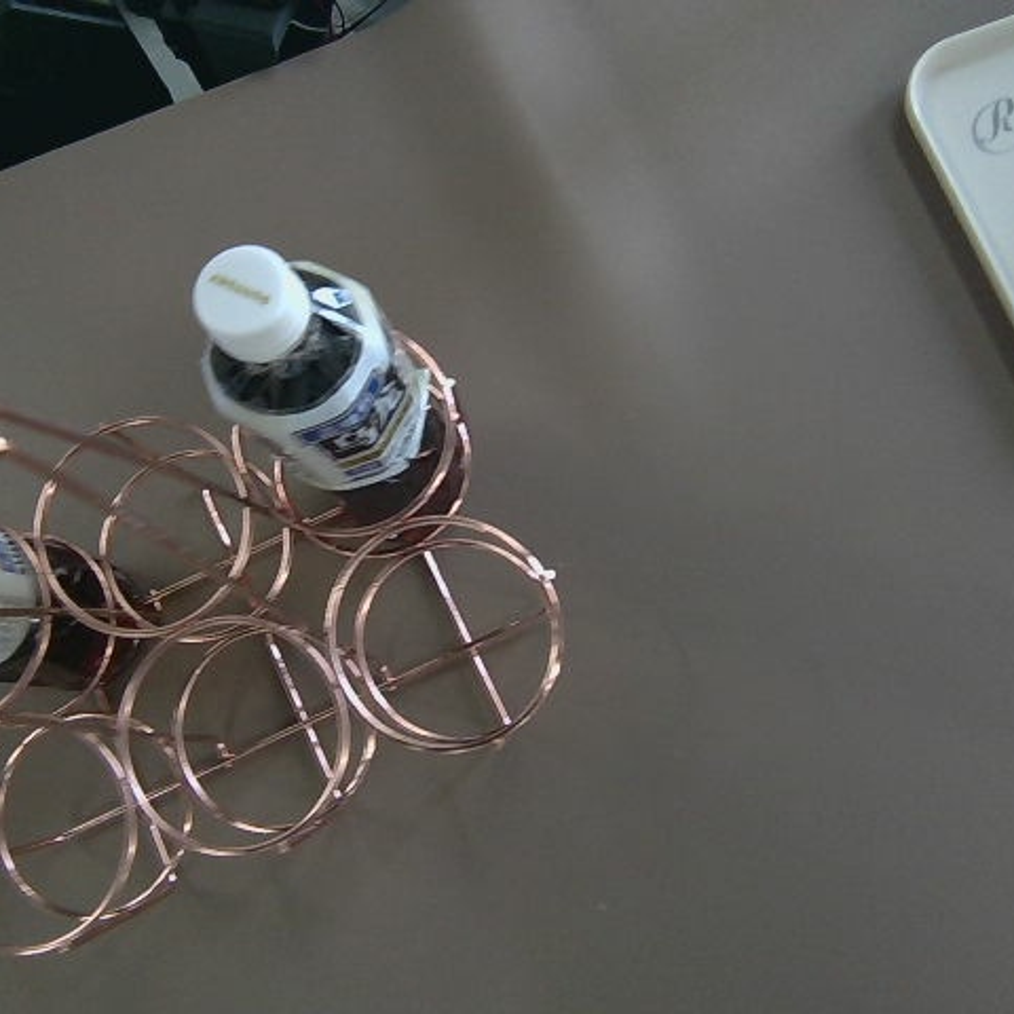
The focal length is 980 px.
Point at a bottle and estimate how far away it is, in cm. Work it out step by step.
Location: (307, 368)
Edge pixels: (277, 447), (385, 320)
Apparent size = √((385 - 277)² + (447 - 320)²) = 167 px
Real size ≈ 5.5 cm
Depth = focal length · real size / apparent size = 980 · 5.5 / 167 = 32.3 cm
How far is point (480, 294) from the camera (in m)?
0.501
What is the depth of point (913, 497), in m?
0.461
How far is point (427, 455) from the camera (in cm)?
38.7
